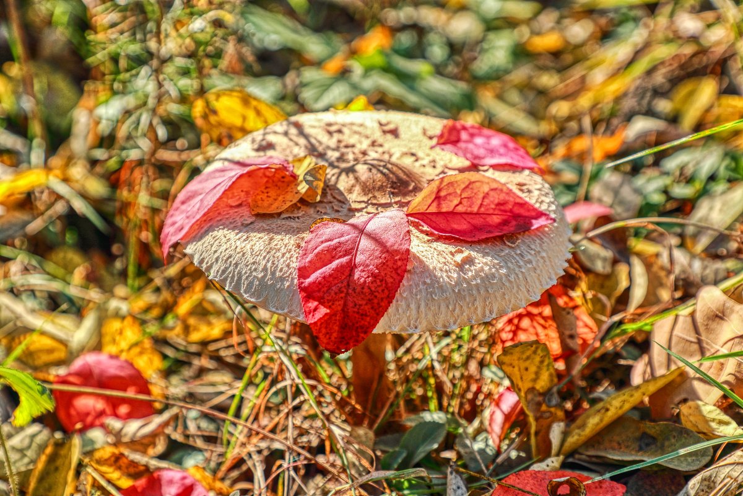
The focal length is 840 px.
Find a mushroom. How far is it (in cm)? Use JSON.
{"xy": [382, 185], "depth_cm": 31.9}
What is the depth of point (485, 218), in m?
0.298
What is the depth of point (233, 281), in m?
0.286
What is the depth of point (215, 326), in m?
0.410
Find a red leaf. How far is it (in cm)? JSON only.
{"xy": [474, 208], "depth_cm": 29.8}
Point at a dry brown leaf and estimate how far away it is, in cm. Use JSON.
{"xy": [610, 411], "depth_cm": 31.6}
